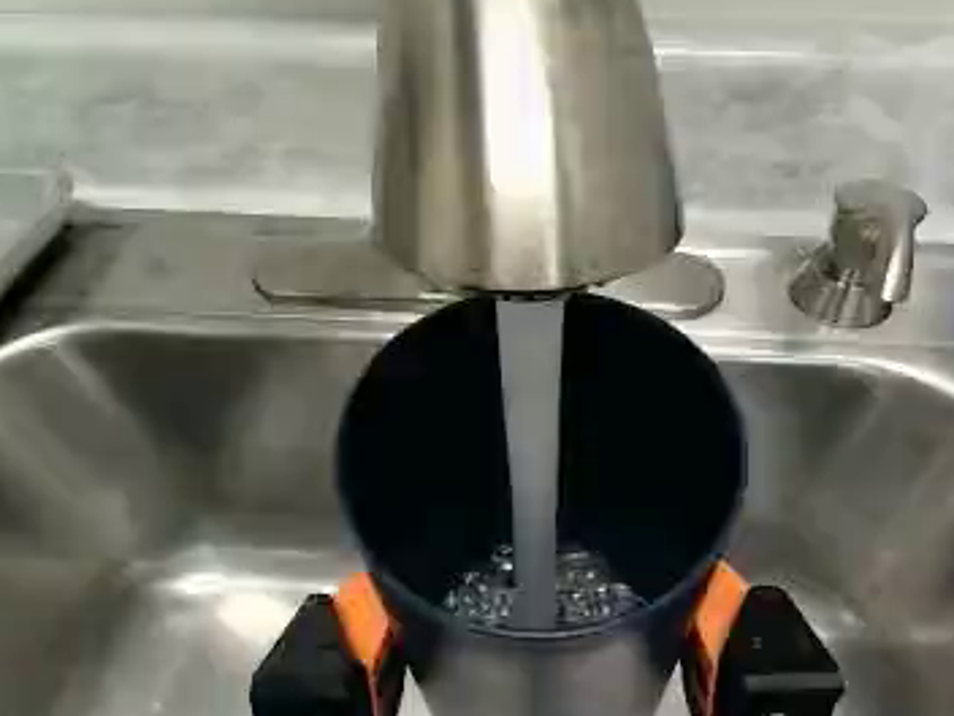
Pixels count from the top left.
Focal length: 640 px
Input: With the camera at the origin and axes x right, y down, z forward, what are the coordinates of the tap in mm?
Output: 154, -83, 316
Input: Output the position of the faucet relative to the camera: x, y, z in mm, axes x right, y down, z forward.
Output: -3, -43, 92
